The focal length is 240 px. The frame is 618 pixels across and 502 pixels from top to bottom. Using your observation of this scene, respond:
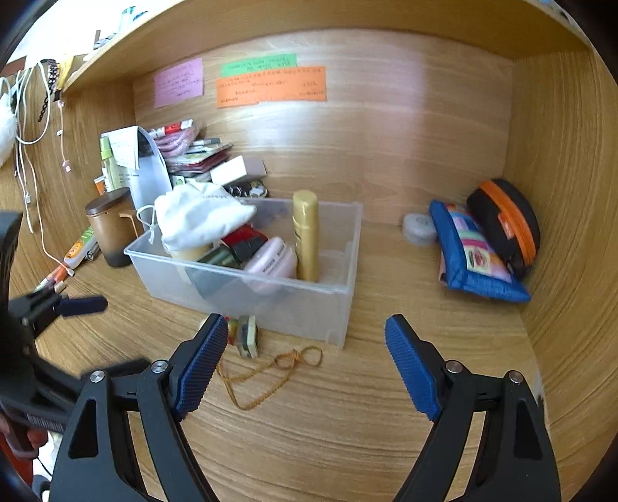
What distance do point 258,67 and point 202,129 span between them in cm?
17.2

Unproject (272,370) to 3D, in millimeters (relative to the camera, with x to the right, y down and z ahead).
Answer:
(-29, 100, 191)

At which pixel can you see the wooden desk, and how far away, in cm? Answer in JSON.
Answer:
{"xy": [348, 425], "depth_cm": 14.8}

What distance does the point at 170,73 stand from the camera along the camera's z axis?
1.074 ft

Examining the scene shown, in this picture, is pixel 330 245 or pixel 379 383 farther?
pixel 330 245

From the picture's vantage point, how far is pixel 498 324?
0.688ft

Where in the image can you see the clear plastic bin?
[340, 305]

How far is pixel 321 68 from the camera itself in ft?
0.948

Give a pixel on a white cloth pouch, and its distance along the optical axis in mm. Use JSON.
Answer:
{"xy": [201, 222], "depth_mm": 227}

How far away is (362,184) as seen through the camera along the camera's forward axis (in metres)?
0.385

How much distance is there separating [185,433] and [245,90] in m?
0.481

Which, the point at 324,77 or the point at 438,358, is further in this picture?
the point at 324,77

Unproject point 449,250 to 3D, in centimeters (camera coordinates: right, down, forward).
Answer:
(17.1, -0.7, 24.6)

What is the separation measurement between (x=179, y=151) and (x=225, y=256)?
0.241 meters

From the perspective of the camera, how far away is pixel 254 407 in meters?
0.162

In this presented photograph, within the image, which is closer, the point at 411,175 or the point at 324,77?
the point at 324,77

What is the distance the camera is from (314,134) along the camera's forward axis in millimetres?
360

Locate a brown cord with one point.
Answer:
[267, 377]

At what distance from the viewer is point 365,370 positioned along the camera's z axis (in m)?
0.189

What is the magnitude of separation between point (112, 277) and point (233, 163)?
0.276 m

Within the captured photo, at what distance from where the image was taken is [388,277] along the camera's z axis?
292 millimetres
